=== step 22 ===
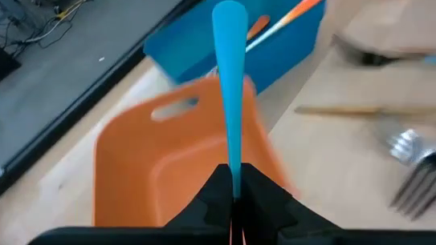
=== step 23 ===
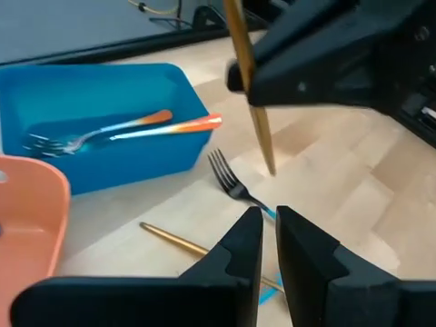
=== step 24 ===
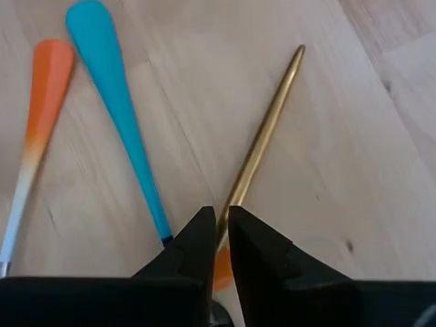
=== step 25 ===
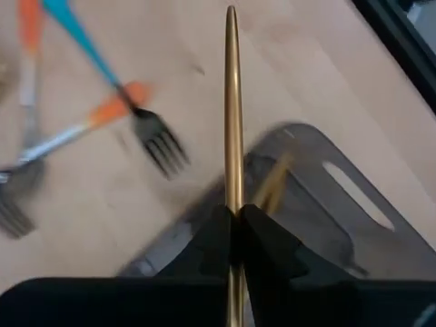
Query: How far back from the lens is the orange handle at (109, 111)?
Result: 0.241 m
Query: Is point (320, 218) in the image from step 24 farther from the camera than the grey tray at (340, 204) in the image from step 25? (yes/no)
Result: No
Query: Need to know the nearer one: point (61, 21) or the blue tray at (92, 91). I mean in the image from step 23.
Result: The blue tray at (92, 91)
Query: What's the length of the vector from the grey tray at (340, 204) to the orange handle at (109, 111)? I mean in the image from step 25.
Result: 0.209 m
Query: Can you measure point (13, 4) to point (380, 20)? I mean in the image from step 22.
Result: 2.904 m
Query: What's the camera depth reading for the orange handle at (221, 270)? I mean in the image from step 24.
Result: 0.122 m
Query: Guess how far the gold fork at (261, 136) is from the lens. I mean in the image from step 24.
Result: 0.131 m
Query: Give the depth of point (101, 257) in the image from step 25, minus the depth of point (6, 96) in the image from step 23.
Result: -0.058 m
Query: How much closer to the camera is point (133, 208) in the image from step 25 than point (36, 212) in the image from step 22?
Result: 0.052 m
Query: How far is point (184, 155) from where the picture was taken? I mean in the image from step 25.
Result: 0.245 m
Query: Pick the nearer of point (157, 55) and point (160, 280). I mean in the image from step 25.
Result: Point (160, 280)
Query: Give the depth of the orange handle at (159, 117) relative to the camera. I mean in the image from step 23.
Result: 0.393 m
